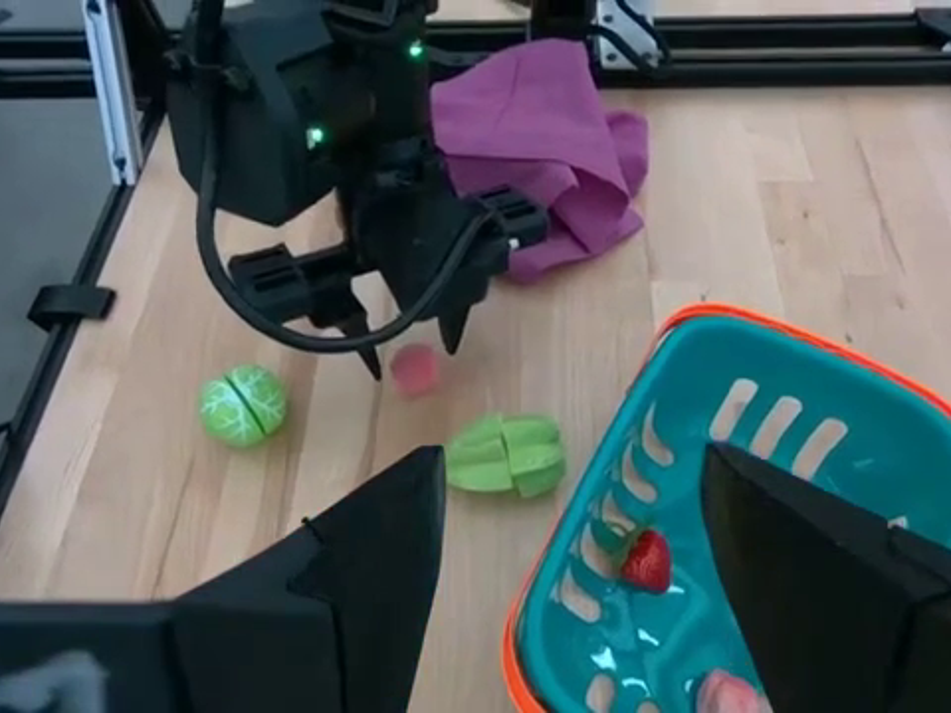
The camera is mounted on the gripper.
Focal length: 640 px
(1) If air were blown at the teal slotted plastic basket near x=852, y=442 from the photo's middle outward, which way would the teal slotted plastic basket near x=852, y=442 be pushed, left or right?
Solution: Right.
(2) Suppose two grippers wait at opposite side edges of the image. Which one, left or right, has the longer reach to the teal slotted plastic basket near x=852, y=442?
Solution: Left.
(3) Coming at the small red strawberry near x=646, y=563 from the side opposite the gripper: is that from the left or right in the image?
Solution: Right.
